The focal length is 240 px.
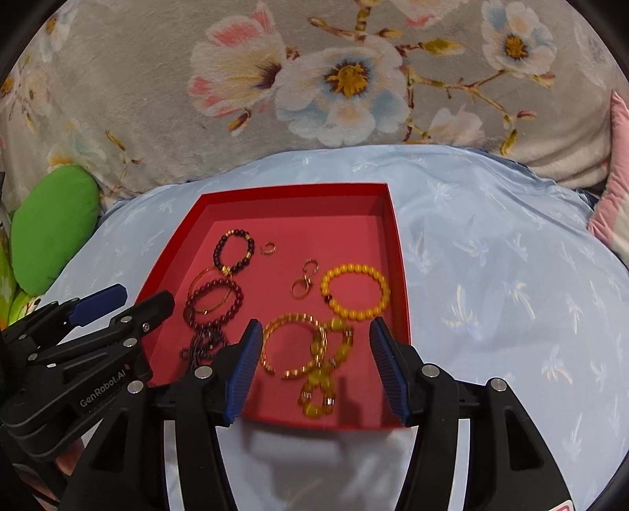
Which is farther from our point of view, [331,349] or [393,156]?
[393,156]

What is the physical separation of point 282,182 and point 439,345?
0.919 feet

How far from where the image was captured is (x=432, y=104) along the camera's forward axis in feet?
1.032

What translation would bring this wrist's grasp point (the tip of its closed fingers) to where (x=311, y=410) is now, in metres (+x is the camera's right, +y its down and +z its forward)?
(-0.004, 0.072, 0.027)

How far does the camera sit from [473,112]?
302 mm

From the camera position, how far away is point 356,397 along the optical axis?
0.162 m

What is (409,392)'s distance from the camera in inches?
2.66

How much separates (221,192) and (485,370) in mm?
349

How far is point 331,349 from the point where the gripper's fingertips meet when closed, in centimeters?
7.0

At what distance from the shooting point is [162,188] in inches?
17.28

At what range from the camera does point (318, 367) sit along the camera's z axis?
0.568ft

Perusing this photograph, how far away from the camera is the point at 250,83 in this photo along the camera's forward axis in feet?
0.975

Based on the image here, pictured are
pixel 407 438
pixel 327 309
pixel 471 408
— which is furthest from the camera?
pixel 327 309

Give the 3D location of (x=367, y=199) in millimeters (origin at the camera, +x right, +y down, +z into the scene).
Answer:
(60, -76, 274)

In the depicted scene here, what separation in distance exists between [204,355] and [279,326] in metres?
0.075

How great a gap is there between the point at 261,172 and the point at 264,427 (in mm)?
334

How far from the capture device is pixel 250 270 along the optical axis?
0.259 metres

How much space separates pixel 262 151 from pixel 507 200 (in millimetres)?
433

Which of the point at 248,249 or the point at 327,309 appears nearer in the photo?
the point at 327,309

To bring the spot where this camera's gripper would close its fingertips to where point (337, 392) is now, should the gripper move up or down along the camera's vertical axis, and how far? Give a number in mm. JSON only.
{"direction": "down", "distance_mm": 60}

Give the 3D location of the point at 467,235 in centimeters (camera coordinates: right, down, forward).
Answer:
(18.4, -3.5, 25.4)

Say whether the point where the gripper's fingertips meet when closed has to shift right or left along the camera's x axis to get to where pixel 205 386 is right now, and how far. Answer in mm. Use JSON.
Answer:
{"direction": "left", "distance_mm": 38}

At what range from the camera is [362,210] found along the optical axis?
28.8 centimetres

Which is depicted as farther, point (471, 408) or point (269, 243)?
point (269, 243)

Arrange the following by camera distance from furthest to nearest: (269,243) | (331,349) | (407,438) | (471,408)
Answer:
1. (269,243)
2. (331,349)
3. (407,438)
4. (471,408)

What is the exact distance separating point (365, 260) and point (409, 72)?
1.018 ft

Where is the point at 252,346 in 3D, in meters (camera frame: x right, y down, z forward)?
(-0.027, 0.036, 0.100)
